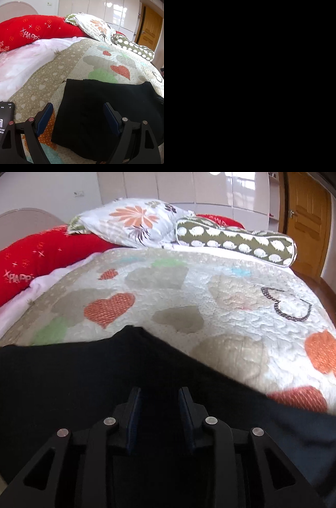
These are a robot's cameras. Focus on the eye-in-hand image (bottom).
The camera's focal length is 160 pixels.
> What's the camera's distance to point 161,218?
19.9 inches
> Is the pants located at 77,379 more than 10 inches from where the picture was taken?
no
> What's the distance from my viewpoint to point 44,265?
17.3 inches
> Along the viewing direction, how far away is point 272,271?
13.0 inches
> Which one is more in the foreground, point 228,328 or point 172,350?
point 172,350
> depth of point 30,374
5.3 inches
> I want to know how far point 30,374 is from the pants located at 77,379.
3.0 inches
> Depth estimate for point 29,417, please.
4.0 inches
